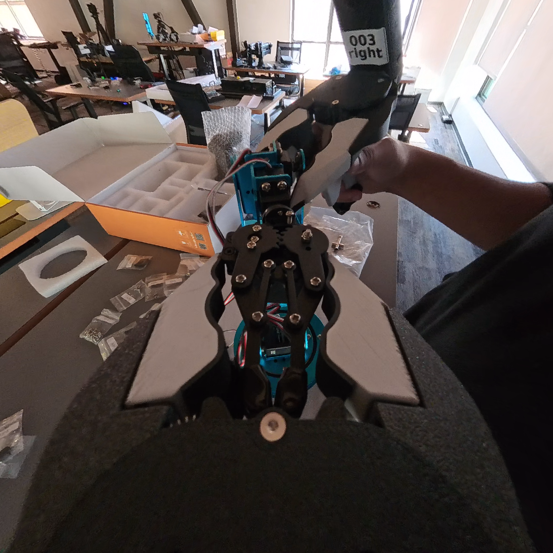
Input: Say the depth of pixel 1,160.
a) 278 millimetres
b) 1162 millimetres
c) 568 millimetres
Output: c
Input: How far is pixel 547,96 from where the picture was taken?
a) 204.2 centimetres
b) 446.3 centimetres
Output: a
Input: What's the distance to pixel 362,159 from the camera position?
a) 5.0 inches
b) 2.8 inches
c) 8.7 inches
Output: c
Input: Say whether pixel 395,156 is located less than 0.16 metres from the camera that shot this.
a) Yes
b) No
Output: b
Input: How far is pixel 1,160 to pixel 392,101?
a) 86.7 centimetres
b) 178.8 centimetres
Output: a
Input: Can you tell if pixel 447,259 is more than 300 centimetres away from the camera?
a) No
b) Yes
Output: a
